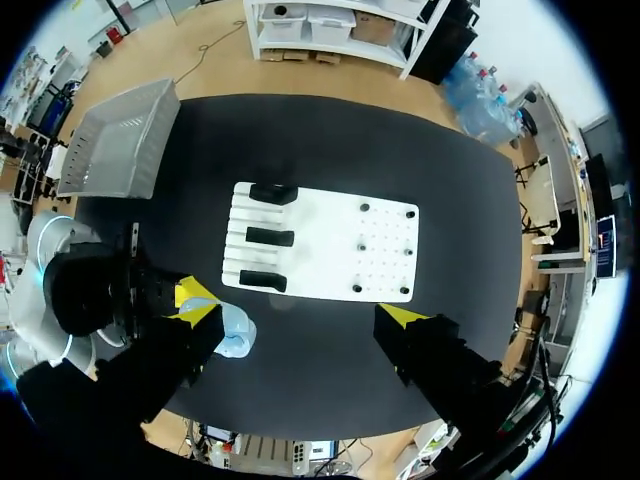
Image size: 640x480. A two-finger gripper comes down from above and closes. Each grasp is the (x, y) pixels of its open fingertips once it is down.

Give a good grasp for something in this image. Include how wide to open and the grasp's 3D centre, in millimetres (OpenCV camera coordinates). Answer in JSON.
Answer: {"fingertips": [[263, 293], [266, 263]], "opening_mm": 42, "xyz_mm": [-58, 63, 286]}

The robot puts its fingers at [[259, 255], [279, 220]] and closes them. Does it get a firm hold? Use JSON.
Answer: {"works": true}

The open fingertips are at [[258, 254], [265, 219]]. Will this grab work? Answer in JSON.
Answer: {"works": true}

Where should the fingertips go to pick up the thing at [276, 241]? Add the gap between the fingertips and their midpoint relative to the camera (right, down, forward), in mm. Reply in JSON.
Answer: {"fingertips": [[269, 252], [273, 223]], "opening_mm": 42, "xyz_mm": [-50, 6, 292]}

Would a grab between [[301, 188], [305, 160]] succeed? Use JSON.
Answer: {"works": false, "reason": "misses"}

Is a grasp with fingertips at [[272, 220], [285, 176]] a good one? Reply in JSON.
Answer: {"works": true}

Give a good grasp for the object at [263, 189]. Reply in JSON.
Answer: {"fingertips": [[271, 212], [277, 182]]}

